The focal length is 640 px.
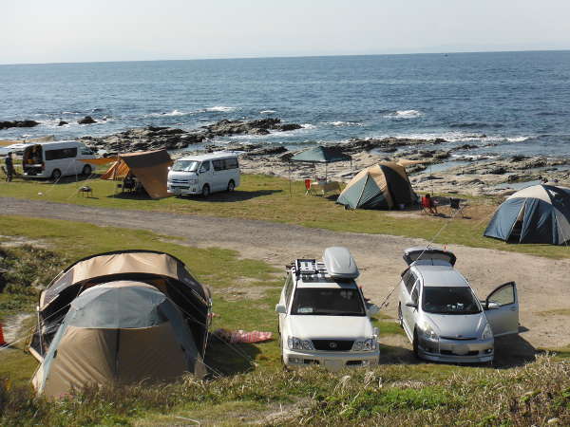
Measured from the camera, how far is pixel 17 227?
77.7ft

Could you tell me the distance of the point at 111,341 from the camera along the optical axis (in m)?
10.9

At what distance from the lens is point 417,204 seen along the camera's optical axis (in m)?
30.3

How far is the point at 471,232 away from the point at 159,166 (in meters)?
16.5

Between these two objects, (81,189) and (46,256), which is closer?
(46,256)

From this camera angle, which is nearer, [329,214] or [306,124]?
[329,214]

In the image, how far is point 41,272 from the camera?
1753cm

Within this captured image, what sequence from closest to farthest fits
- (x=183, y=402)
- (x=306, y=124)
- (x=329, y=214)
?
(x=183, y=402)
(x=329, y=214)
(x=306, y=124)

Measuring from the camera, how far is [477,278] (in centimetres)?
1905

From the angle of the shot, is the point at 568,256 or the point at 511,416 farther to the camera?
the point at 568,256

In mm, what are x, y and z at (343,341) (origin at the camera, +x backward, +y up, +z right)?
(-11633, -2305, 1054)

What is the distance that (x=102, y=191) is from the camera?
34281 mm

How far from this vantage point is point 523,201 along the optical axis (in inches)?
930

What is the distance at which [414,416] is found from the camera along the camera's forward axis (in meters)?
7.80

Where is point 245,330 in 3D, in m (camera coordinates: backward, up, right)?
(-14.48, -2.63, -0.89)

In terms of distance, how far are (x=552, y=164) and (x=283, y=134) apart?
1187 inches

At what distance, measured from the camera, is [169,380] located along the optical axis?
10.9 meters

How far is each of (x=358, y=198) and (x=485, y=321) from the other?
1673 centimetres

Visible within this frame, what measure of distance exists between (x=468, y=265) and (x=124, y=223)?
1363cm

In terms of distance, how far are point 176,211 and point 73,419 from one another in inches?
834

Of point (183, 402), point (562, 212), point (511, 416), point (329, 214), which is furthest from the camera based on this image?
point (329, 214)

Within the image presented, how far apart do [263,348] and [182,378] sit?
2.91 metres

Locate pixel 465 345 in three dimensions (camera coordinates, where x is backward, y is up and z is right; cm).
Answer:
(-1255, -258, 352)
